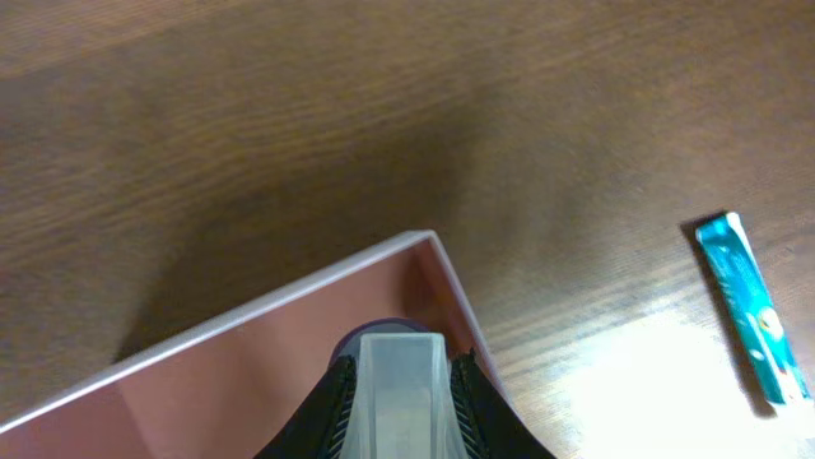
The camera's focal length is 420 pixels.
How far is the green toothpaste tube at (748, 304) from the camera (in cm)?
26.5
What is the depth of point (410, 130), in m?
0.26
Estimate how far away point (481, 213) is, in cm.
26.2
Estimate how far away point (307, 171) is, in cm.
25.2
